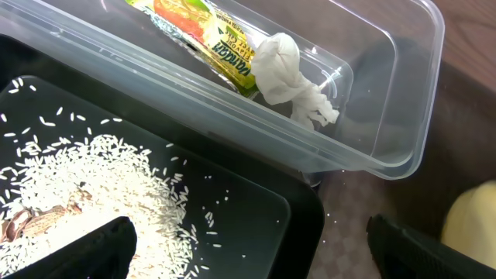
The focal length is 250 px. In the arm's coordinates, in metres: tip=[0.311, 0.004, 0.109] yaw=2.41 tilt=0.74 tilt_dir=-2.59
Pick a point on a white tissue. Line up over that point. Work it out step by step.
White tissue: pixel (283, 84)
Going straight down, the gripper lands at: (211, 215)
Error right in the image: about 0.044 m
Error up in the image: about 0.098 m
Image right, in the arm's axes = (cos(yaw), sin(yaw)) = (cos(2.41), sin(2.41)) = (-0.744, 0.668)
Image up, in the arm's axes = (-sin(yaw), cos(yaw)) = (-0.668, -0.744)
Move = error right * image right + error up * image up = 0.044 * (-0.744, 0.668) + 0.098 * (-0.668, -0.744) = (-0.098, -0.044) m
Goal = tip + move = (0.311, 0.004) + (-0.098, -0.044) = (0.213, -0.040) m
Length of the move = sqrt((-0.098)^2 + (-0.044)^2) = 0.107 m
Lined up before the move (within 0.02 m)? 0.107 >= 0.02, so no
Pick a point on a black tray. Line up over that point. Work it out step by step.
Black tray: pixel (269, 218)
Going straight down, the gripper lands at: (211, 215)
Error right in the image: about 0.049 m
Error up in the image: about -0.002 m
Image right, in the arm's axes = (cos(yaw), sin(yaw)) = (cos(2.41), sin(2.41)) = (-0.744, 0.668)
Image up, in the arm's axes = (-sin(yaw), cos(yaw)) = (-0.668, -0.744)
Move = error right * image right + error up * image up = 0.049 * (-0.744, 0.668) + (-0.002) * (-0.668, -0.744) = (-0.035, 0.034) m
Goal = tip + move = (0.311, 0.004) + (-0.035, 0.034) = (0.276, 0.038) m
Length of the move = sqrt((-0.035)^2 + 0.034^2) = 0.049 m
Lined up before the move (within 0.02 m)? 0.049 >= 0.02, so no
